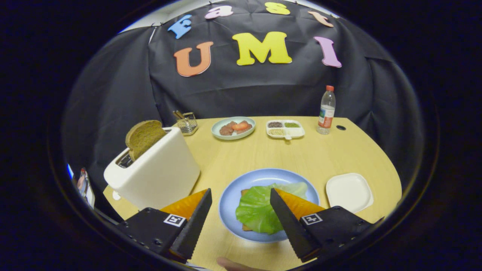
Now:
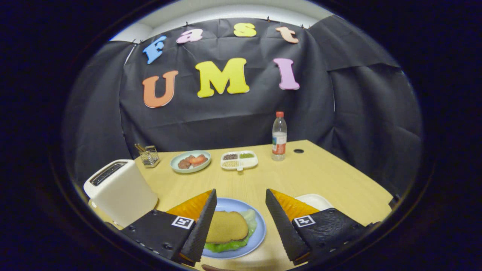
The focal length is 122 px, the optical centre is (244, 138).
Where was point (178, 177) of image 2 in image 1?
[221, 144]
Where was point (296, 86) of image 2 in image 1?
[339, 65]
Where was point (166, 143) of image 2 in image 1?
[204, 109]
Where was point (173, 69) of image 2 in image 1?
[207, 40]
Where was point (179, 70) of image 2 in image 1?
[214, 41]
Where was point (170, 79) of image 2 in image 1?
[205, 49]
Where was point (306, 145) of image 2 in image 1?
[347, 123]
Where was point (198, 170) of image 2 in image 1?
[242, 137]
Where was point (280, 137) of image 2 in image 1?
[328, 110]
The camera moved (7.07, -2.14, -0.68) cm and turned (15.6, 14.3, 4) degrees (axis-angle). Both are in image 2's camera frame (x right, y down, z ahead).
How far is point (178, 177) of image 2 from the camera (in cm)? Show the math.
In image 1: (221, 144)
Lens distortion: too large to triangulate
Depth ≈ 40.9 cm
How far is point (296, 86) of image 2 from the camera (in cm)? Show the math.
In image 1: (339, 65)
Lens distortion: too large to triangulate
Depth ≈ 74.8 cm
